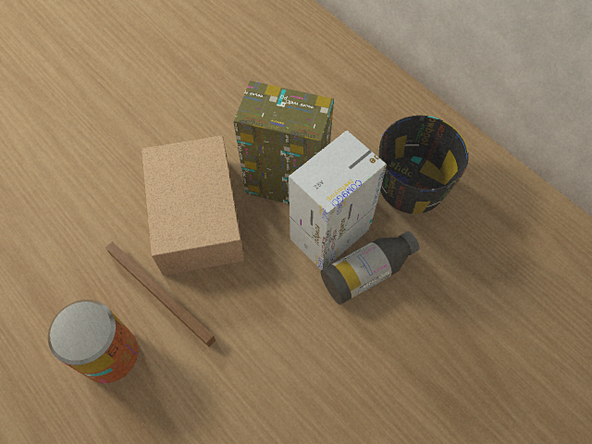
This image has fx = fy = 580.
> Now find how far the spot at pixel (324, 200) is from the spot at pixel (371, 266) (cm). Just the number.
14.1
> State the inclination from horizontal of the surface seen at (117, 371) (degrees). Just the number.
90
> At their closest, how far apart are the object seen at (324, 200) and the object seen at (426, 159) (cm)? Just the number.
3.8
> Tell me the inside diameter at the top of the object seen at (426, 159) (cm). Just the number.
11.4
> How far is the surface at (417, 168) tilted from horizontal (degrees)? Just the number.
0
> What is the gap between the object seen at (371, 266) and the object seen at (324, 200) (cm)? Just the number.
0.7
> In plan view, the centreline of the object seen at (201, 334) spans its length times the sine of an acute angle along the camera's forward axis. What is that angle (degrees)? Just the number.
42
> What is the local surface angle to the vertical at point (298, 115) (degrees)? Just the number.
90
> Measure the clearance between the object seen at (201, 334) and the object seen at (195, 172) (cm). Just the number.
1.5
